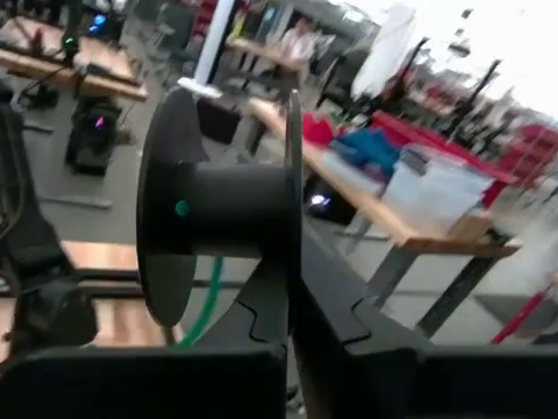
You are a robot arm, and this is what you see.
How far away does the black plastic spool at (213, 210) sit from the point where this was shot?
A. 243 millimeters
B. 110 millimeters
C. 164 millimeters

B

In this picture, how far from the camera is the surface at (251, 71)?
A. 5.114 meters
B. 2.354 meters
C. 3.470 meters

A

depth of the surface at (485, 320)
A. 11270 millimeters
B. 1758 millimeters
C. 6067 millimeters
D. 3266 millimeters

D

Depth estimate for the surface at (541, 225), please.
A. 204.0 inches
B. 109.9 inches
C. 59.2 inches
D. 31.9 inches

A

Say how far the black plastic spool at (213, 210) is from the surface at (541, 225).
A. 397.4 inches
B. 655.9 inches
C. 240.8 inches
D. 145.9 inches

C

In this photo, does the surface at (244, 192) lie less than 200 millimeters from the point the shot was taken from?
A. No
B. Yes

B

